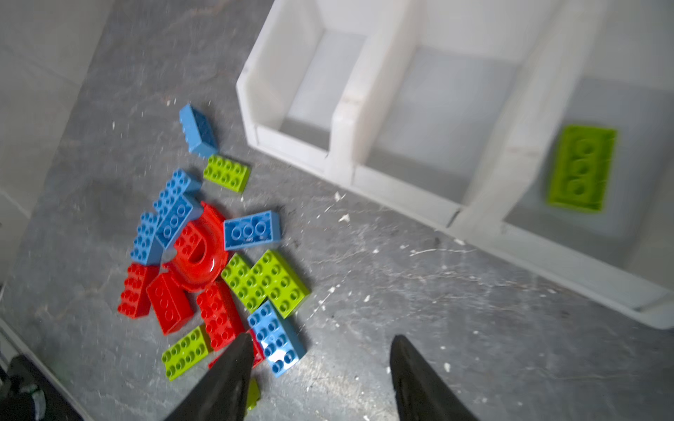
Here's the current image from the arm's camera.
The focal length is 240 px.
Judging by the image, which way, down or up, should the lime green studded plastic brick at <586, 144> go to reach the blue lego at <275, 332>?
a: down b: up
a
To place the blue lego at <275, 332> at the lime green studded plastic brick at <586, 144>, which direction across the image would it travel, left or right?
a: right b: left
a
Quick check: if the gripper pushes 11 inches straight ahead, do the fingertips go beyond the lime green studded plastic brick at <586, 144>?
a: No b: Yes
b
Is 3 inches forward too far, in the sense that the gripper's fingertips would go past the blue lego at <275, 332>?
a: No b: Yes
a
